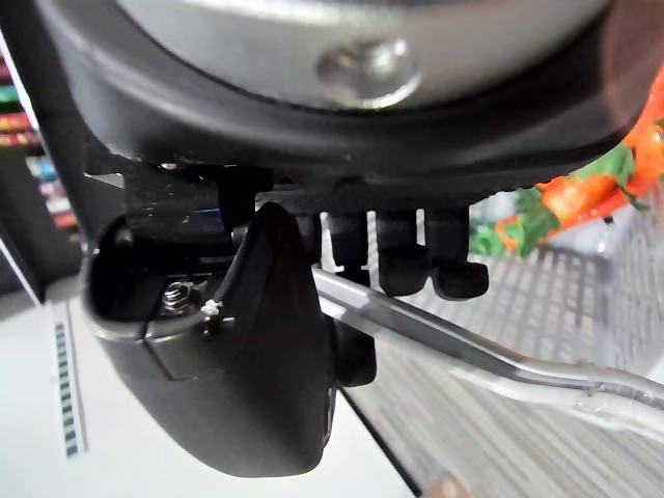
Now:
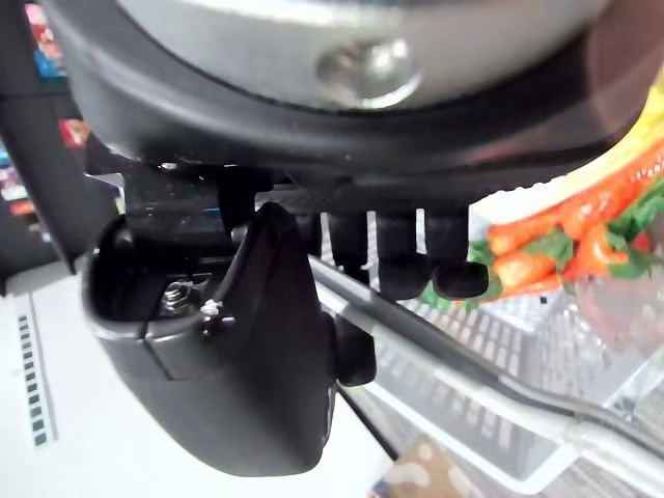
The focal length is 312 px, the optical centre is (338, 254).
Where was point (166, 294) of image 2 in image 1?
on the gripper
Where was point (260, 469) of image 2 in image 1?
on the gripper
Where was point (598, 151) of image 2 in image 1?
on the gripper
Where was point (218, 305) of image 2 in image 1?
on the gripper
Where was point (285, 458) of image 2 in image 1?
on the gripper
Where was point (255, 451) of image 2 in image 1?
on the gripper
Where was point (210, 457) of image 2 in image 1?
on the gripper
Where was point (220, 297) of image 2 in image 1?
on the gripper
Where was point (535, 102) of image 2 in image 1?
on the gripper
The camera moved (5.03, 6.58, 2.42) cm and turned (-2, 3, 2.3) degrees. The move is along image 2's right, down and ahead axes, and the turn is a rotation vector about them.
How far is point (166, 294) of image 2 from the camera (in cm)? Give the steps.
In image 1: it moves with the camera, so can't triangulate
Depth ≈ 5.4 cm
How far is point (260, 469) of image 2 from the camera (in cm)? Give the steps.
In image 1: it moves with the camera, so can't triangulate
Depth ≈ 7.6 cm
